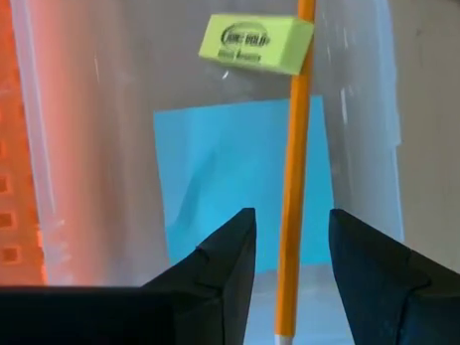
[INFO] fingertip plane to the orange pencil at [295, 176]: 1 cm
